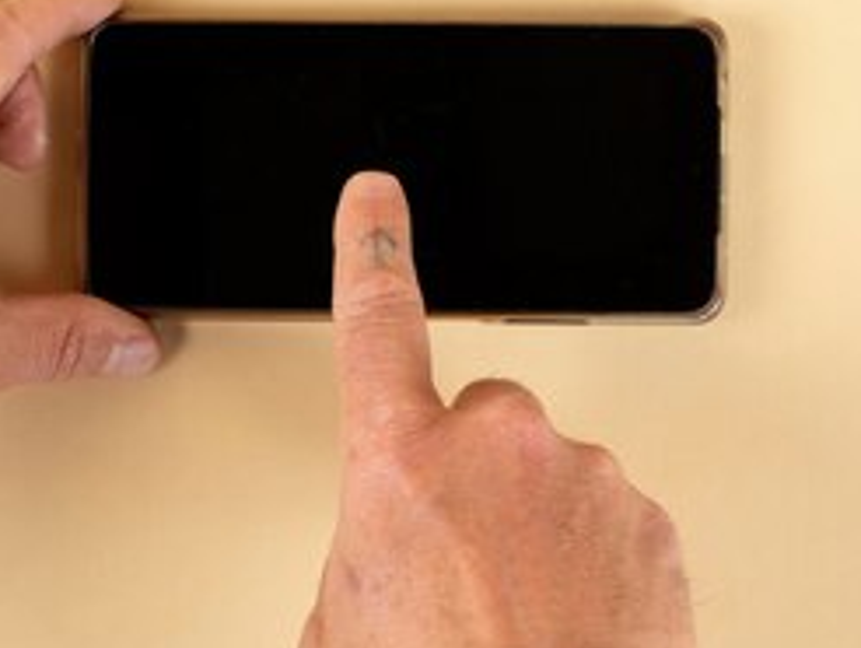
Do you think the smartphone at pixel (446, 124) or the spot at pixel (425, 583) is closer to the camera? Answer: The spot at pixel (425, 583)
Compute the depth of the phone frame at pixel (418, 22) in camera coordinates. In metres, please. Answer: About 0.562 m
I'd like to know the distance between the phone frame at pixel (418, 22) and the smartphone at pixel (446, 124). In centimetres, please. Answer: About 2.8 cm
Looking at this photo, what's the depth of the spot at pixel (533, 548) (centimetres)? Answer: About 48.4 cm
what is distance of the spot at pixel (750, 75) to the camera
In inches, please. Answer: About 22.4 in
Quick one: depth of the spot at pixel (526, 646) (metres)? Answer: About 0.471 m
